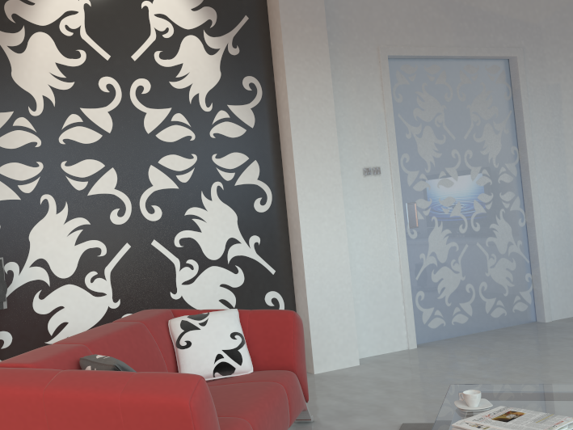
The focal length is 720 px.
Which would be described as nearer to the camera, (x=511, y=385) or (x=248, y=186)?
(x=511, y=385)

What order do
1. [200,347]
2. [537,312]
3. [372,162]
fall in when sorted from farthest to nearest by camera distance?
[537,312], [372,162], [200,347]

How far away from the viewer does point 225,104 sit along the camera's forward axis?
5.41 metres

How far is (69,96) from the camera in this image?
490 centimetres

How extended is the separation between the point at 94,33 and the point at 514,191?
405 cm

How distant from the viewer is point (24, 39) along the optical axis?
477cm

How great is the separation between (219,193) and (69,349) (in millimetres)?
2449

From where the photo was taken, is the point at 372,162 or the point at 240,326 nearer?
the point at 240,326

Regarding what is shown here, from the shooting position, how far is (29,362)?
282 centimetres

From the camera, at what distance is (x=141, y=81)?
16.8 feet

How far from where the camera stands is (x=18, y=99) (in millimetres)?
4743

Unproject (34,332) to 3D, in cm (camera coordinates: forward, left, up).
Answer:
(474, 168, -78)

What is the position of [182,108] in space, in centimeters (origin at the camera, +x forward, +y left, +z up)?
(526, 77, 79)

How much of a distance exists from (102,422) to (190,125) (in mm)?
3080

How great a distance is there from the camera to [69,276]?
4.85 m

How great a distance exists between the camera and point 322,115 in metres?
5.56

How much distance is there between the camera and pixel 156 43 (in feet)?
17.0

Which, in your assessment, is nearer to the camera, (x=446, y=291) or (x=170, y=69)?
(x=170, y=69)

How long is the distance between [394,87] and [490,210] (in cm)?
147

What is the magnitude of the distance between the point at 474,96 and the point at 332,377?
2975mm

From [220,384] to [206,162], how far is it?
6.83 ft

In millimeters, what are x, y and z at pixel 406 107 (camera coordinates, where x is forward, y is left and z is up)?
(6263, -1040, 941)

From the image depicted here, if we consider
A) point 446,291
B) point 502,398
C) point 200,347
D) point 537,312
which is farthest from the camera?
point 537,312
